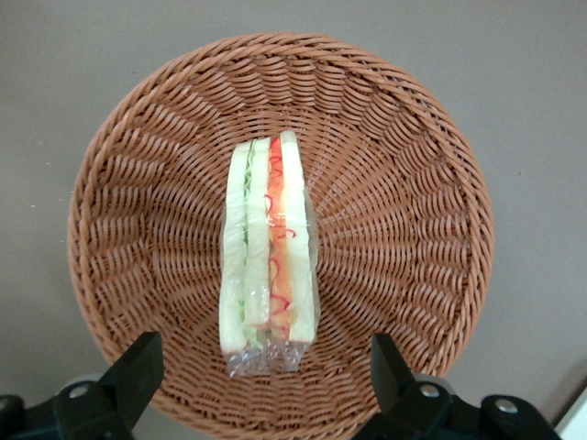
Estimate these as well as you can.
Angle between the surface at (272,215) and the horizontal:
41 deg
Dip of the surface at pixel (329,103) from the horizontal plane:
62 deg
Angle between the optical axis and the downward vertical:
8 deg
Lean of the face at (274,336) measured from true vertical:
76 deg
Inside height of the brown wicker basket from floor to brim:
5 centimetres
